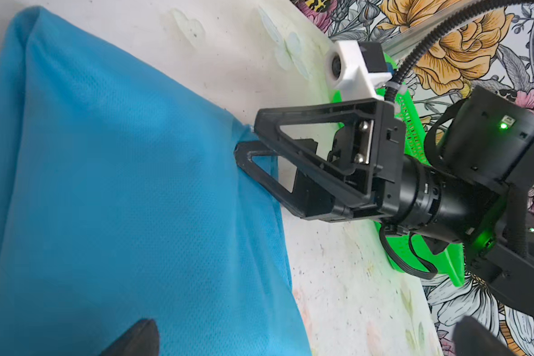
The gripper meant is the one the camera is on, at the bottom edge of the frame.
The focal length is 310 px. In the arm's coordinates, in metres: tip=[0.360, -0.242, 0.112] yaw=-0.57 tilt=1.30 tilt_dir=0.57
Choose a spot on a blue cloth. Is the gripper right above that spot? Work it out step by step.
Blue cloth: at (124, 151)
Spot straight below the gripper: (121, 355)
Gap right in the image ≈ -0.037 m
Gap up in the image ≈ 0.083 m
Image right, in the arm's axes = (cos(yaw), sin(yaw)) = (cos(-0.57), sin(-0.57)) = (0.842, -0.540)
Image up, in the arm's axes = (-sin(yaw), cos(yaw)) = (0.540, 0.842)
Move = gap right · image right + gap up · image up = -0.037 · (0.842, -0.540) + 0.083 · (0.540, 0.842) = (0.014, 0.090) m
Target = tip + move = (0.360, -0.242) + (0.014, 0.090) = (0.374, -0.152) m
Length of the move = √(0.014² + 0.090²) = 0.091 m
Lined up (within 0.02 m)? 0.091 ≥ 0.02, so no
